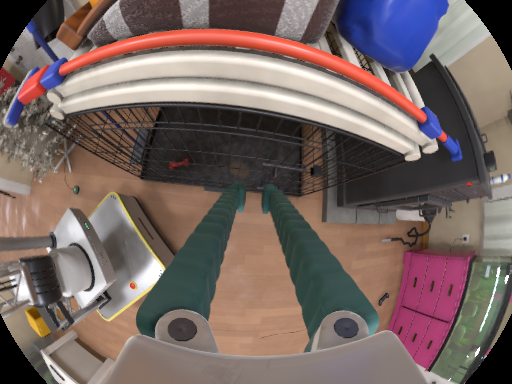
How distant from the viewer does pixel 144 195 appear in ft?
3.054

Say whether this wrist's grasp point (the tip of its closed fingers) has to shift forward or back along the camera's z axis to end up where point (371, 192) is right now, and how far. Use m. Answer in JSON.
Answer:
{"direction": "forward", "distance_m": 0.437}

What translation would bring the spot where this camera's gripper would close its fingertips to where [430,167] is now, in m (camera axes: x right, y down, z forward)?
(0.658, -0.101, 0.092)

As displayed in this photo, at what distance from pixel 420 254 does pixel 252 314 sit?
159.7 centimetres

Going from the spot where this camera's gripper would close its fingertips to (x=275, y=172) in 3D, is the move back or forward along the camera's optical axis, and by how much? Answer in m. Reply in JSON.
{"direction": "forward", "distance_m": 0.157}

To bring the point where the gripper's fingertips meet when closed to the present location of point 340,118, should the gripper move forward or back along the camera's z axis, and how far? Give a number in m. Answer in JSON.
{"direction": "back", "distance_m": 0.054}

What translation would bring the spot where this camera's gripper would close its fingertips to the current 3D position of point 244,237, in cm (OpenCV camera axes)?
(-6.5, 26.3, 69.5)

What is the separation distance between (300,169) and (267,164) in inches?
3.90

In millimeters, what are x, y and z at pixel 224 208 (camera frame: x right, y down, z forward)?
(-33, 17, 175)

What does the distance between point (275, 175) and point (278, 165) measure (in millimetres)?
35

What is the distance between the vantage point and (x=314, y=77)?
0.190 metres

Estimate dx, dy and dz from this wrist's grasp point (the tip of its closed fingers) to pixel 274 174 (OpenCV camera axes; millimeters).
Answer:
(54, -57, 158)

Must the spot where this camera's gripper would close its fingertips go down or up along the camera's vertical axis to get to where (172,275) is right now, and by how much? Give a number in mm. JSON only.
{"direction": "down", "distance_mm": 29}

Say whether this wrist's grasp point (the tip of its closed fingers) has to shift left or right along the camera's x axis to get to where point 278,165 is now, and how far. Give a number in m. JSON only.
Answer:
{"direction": "right", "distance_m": 0.067}

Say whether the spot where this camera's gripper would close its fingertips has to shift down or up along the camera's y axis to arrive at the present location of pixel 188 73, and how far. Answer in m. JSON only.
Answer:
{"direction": "up", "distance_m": 0.180}

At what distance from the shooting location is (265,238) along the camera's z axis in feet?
3.336

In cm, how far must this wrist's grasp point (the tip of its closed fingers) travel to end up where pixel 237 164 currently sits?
77.2

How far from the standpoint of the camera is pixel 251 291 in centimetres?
95.2

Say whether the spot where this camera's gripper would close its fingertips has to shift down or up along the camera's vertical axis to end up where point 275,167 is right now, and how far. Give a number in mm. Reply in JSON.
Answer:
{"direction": "up", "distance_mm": 76}

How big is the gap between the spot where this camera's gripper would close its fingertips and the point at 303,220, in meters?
0.155
